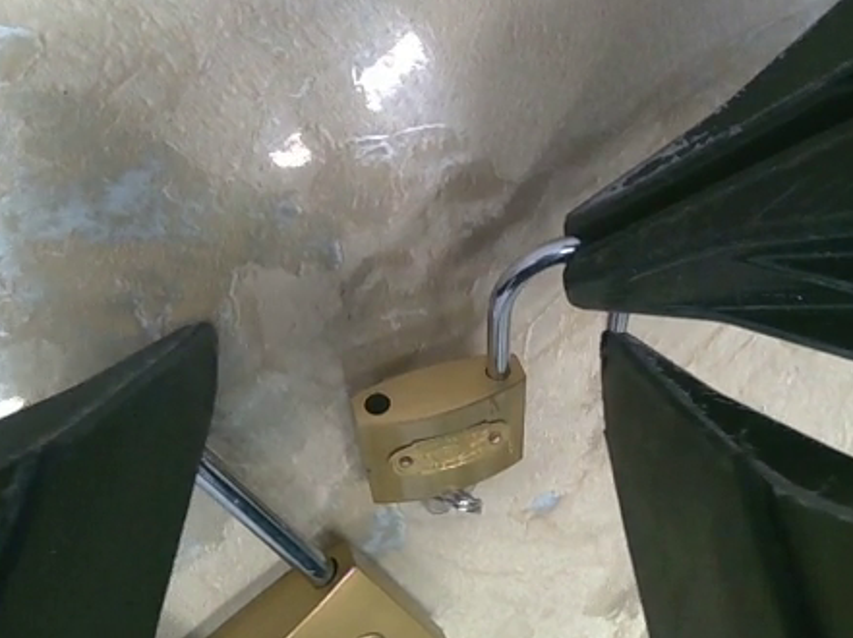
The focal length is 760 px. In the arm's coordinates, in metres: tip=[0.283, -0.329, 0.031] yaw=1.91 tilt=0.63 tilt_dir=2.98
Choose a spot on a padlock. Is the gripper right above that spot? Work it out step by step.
Padlock: at (441, 426)
Where the gripper would land: (382, 308)
Error right in the picture ≈ 0.008 m
Error up in the picture ≈ -0.020 m
Picture right, in the arm's axes = (cos(yaw), sin(yaw)) = (cos(1.91), sin(1.91)) = (-0.333, 0.943)
Picture up, in the arm's axes = (-sin(yaw), cos(yaw)) = (-0.943, -0.333)
Move = error right · picture right + error up · picture up = 0.008 · (-0.333, 0.943) + (-0.020) · (-0.943, -0.333) = (0.016, 0.014) m
New position = tip + move = (0.283, -0.329) + (0.016, 0.014) = (0.299, -0.315) m
Length of the move = √(0.016² + 0.014²) = 0.021 m
Lined up (within 0.02 m)? 0.021 ≥ 0.02, so no
